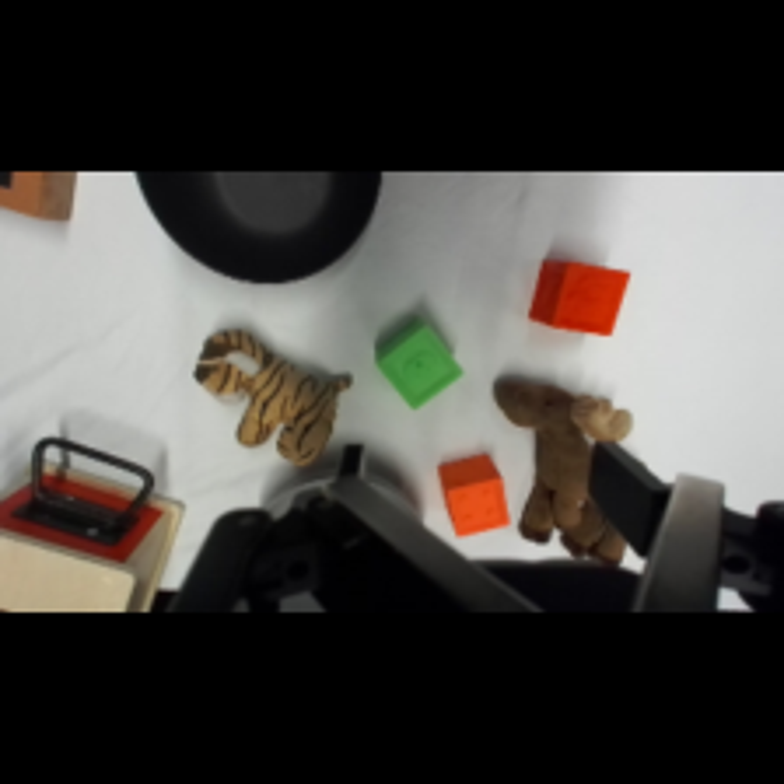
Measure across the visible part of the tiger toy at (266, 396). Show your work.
Actual size: about 12.1 cm
Opposite edges: (198, 365), (332, 427)
Size in the image = sqrt((332 - 198)^2 + (427 - 365)^2) = 148 px
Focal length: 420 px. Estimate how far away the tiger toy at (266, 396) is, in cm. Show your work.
Depth = focal length * actual size / size in the image = 420 * 12.1 / 148 = 34.3 cm
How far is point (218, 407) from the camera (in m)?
0.410
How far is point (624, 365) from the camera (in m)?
0.425
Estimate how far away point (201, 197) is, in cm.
34.2
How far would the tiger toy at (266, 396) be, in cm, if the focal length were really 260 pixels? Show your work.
Depth = focal length * actual size / size in the image = 260 * 12.1 / 148 = 21.3 cm
